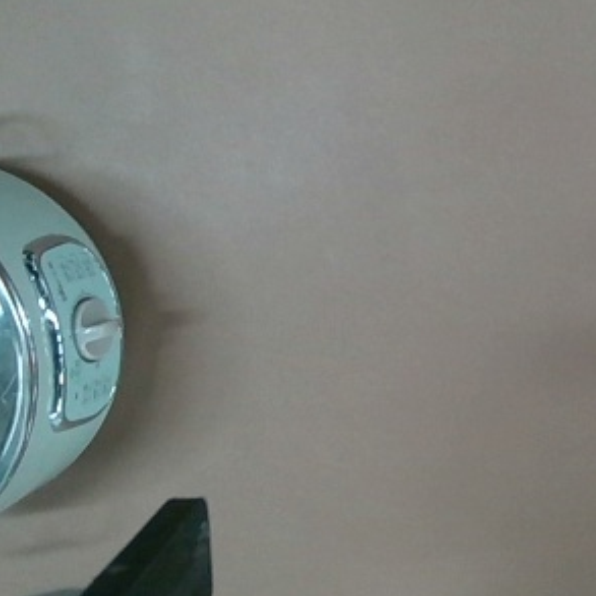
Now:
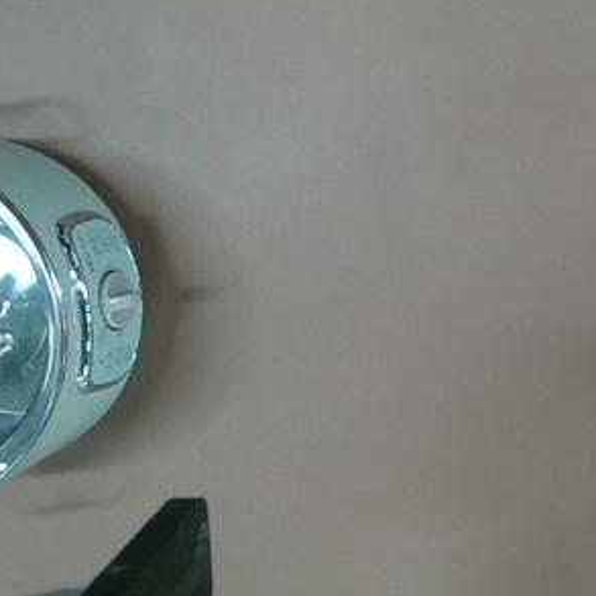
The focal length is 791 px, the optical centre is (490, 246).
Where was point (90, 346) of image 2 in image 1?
[63, 380]
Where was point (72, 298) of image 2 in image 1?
[41, 328]
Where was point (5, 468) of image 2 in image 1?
out of view
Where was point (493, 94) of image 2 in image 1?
[490, 98]
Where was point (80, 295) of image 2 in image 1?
[50, 326]
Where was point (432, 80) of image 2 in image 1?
[424, 85]
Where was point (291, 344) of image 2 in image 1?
[282, 369]
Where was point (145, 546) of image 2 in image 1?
on the gripper
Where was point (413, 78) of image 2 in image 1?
[405, 83]
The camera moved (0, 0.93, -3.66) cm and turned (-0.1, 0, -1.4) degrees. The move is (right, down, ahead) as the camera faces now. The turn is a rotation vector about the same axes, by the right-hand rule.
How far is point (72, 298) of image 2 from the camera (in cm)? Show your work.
In image 1: (41, 328)
Lens distortion: small
Corrected for the turn = (41, 328) rotated by (0.1, 0, 1.4) degrees = (39, 316)
Disparity in x = 39 - 72 = -33 px
Pixels from centre = 39 - 490 = -451 px
Depth = (focal length × move right - pixels from centre × move ahead) / disparity = (791 × 0 - (-451) × (-3.66)) / (-33) = (0 - 1650.66) / (-33) = -1650.66 / (-33) = 50.0 cm
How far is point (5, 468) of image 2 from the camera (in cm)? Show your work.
In image 1: out of view, so can't triangulate
Estimated depth ≈ 49.3 cm
